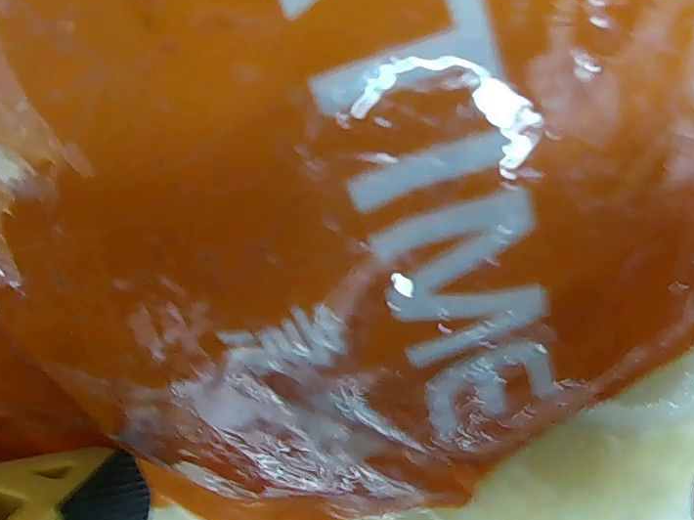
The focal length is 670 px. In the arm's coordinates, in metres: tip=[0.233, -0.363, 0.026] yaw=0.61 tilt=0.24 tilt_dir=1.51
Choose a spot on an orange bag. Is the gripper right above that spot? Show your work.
Orange bag: pixel (295, 2)
Where the gripper would land: (378, 467)
Error right in the picture ≈ -0.009 m
Error up in the picture ≈ 0.067 m
Picture right, in the arm's axes = (cos(yaw), sin(yaw)) = (cos(0.61), sin(0.61)) = (0.820, 0.573)
Picture up, in the arm's axes = (-sin(yaw), cos(yaw)) = (-0.573, 0.820)
Move = error right * picture right + error up * picture up = -0.009 * (0.820, 0.573) + 0.067 * (-0.573, 0.820) = (-0.046, 0.050) m
New position = tip + move = (0.233, -0.363) + (-0.046, 0.050) = (0.187, -0.313) m
Distance to move = sqrt((-0.046)^2 + 0.050^2) = 0.068 m
Lined up (within 0.02 m)? 0.068 >= 0.02, so no
